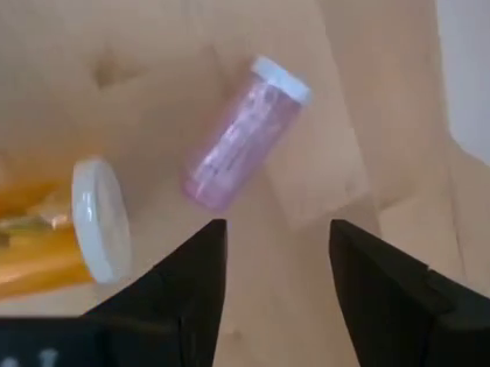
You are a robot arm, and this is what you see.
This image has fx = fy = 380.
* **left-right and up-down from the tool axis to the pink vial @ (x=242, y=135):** 1.4 centimetres to the left, then 1.6 centimetres up
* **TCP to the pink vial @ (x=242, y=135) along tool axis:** 4.7 centimetres
